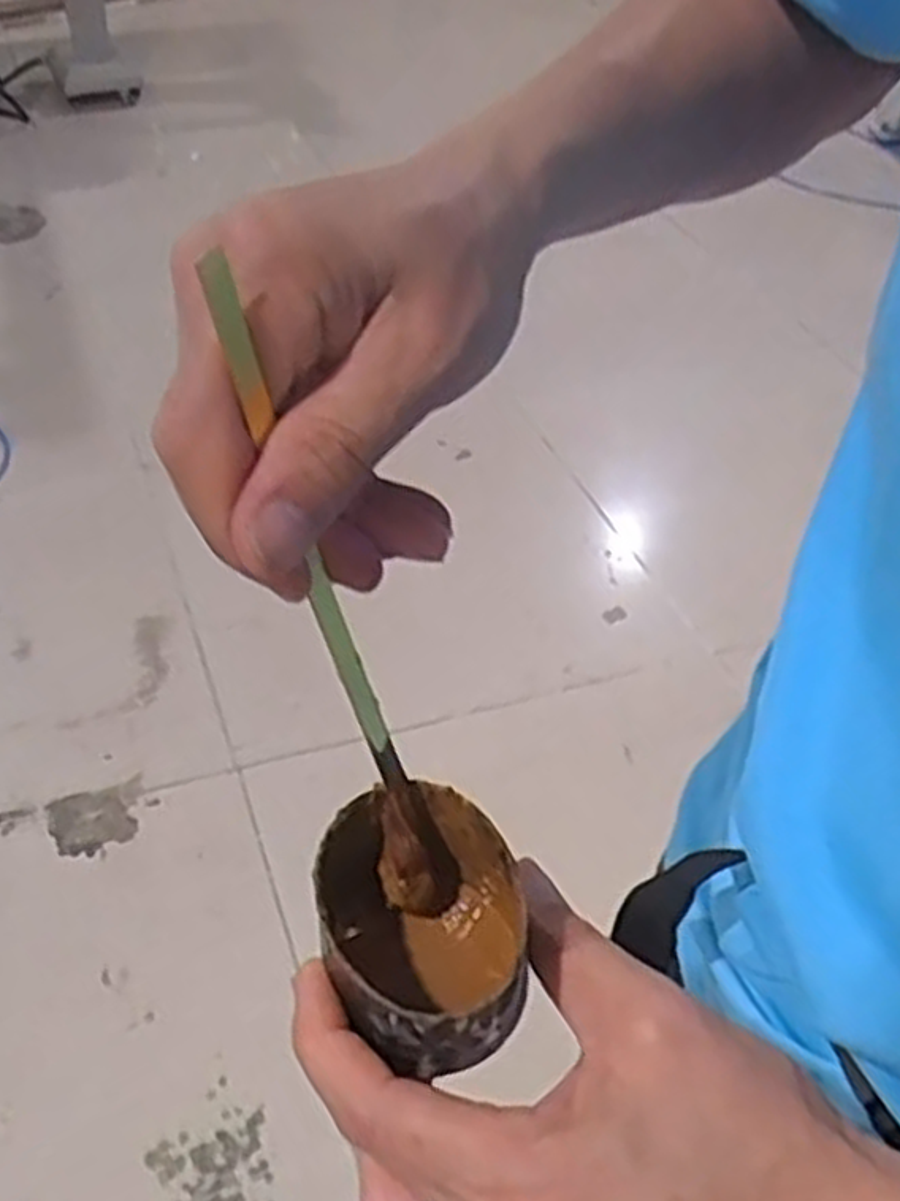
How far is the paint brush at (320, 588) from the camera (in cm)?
28.3
